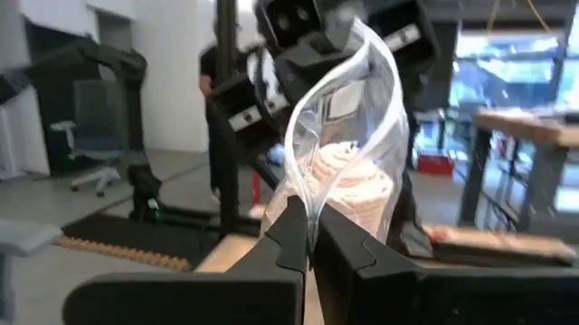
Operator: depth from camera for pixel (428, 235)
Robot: 64.7 centimetres
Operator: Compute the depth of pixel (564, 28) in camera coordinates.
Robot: 378.8 centimetres
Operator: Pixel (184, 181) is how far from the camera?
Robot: 364.2 centimetres
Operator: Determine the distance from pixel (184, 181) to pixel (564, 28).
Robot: 526.5 centimetres
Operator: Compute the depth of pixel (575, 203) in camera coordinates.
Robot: 98.7 centimetres
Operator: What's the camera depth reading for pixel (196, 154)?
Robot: 503.3 centimetres
